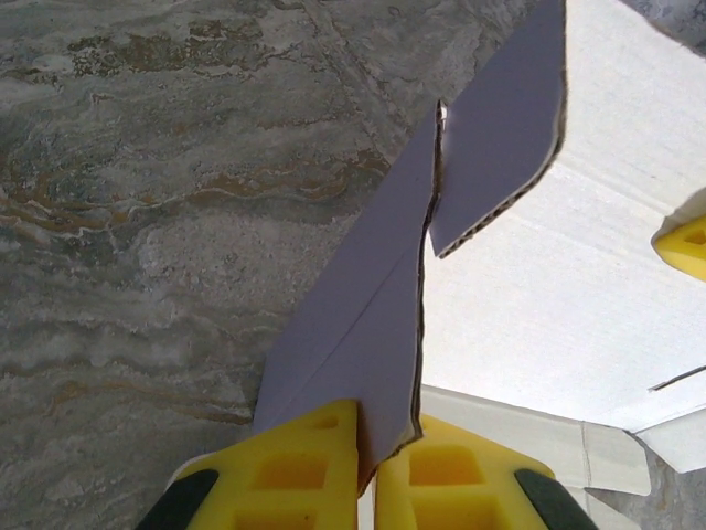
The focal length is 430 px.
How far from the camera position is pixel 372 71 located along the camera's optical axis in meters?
0.32

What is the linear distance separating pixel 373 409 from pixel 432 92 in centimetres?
31.8

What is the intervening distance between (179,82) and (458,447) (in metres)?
0.25

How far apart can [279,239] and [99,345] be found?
0.317 feet

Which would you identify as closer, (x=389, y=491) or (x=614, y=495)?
(x=389, y=491)

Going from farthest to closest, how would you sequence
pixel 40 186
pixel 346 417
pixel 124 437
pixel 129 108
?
1. pixel 129 108
2. pixel 40 186
3. pixel 124 437
4. pixel 346 417

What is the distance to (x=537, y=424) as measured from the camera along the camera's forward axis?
222 millimetres

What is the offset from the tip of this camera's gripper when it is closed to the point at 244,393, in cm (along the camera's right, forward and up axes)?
(-5.2, 9.8, -2.1)

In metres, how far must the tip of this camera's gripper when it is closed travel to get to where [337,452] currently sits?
0.03

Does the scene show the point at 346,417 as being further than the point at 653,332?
No

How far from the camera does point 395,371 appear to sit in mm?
74

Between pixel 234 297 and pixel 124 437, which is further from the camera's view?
pixel 234 297

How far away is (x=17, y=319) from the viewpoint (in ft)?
0.55

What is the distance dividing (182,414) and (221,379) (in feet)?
0.07

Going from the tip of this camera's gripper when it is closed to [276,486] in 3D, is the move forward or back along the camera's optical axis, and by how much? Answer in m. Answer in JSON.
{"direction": "back", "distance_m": 0.023}

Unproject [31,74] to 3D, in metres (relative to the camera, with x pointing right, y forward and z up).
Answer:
(-0.160, 0.209, 0.093)

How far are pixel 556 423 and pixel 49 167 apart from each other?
28.0cm

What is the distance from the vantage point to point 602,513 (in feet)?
0.75

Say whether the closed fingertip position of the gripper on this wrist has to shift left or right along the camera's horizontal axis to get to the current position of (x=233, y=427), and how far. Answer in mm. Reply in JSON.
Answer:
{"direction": "left", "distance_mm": 54}

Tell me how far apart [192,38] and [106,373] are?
204 mm

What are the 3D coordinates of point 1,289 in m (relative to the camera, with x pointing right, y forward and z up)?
(-0.140, 0.168, -0.009)

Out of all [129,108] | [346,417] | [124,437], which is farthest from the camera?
[129,108]

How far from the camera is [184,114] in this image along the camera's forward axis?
0.778 feet

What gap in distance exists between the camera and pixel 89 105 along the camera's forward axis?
216mm

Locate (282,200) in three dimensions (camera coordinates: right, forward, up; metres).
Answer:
(-0.042, 0.242, 0.036)

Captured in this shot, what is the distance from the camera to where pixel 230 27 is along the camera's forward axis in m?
0.28

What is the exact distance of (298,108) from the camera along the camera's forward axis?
0.904ft
